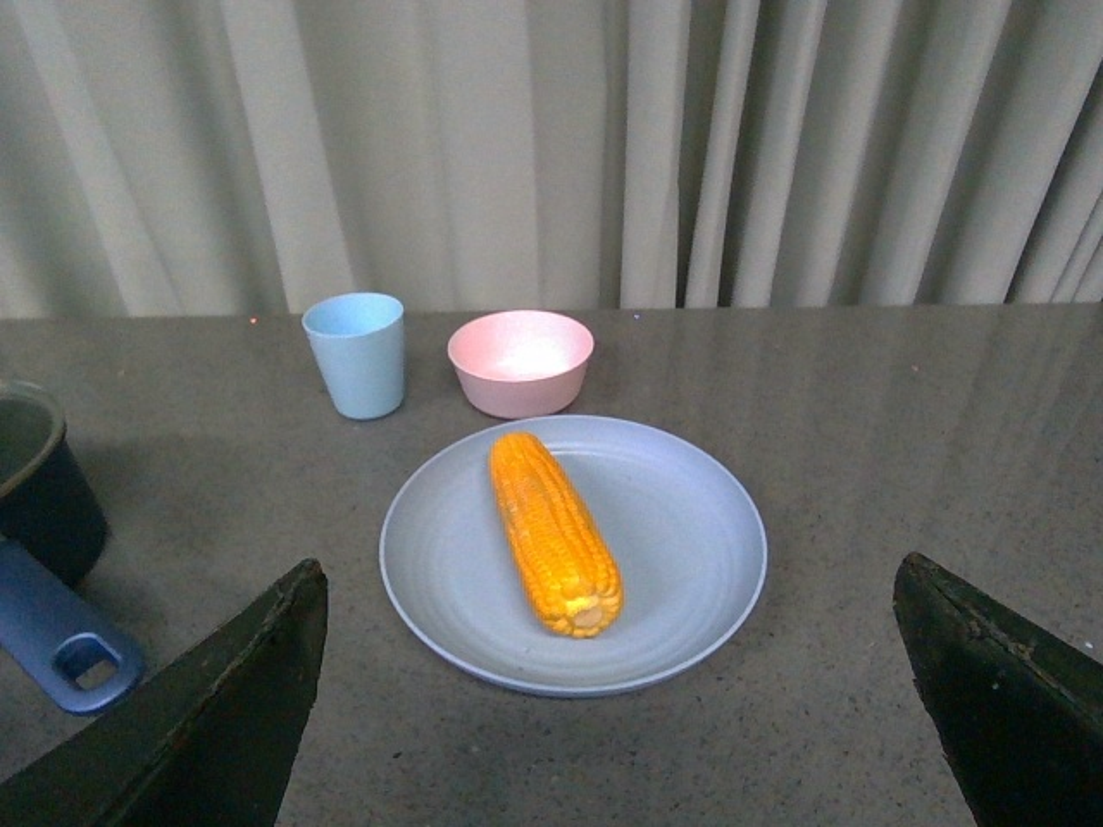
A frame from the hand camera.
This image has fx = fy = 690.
### In this image, is the corn seen at (x=569, y=569) narrower than 3 centimeters? Yes or no?
no

